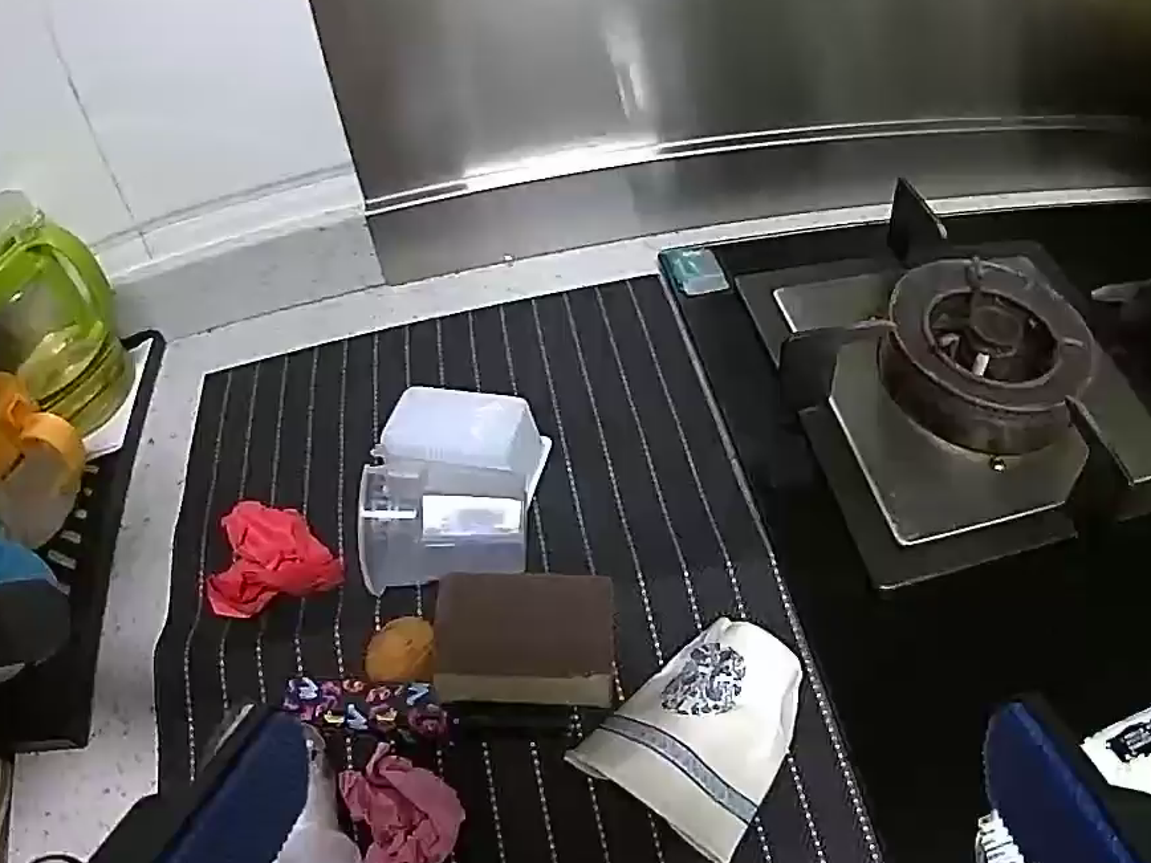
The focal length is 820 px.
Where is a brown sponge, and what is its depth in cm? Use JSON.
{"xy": [511, 635], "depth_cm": 30.9}
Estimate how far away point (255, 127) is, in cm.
41.6
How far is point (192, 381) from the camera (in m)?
0.47
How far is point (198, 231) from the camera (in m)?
0.46
